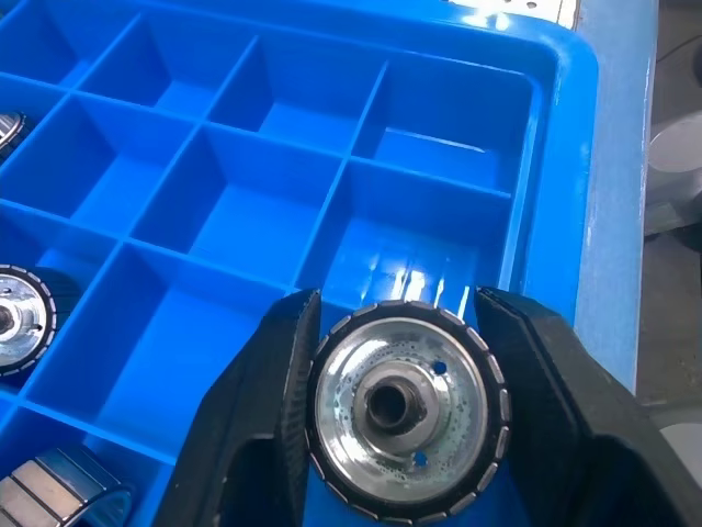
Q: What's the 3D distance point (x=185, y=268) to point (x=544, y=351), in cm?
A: 10.3 cm.
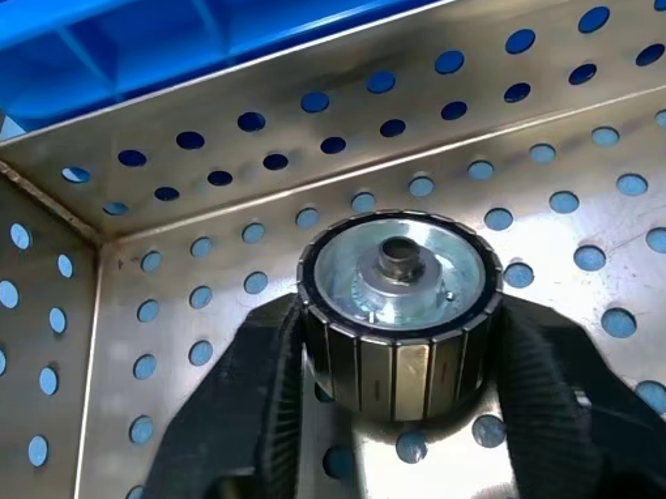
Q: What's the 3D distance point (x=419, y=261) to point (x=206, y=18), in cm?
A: 6.4 cm.
